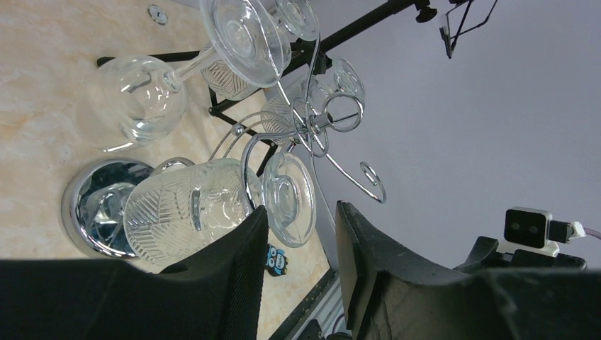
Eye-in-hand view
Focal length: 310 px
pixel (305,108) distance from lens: 26.7 centimetres
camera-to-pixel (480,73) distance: 63.2 centimetres
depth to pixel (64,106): 40.7 centimetres
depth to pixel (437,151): 70.1 centimetres
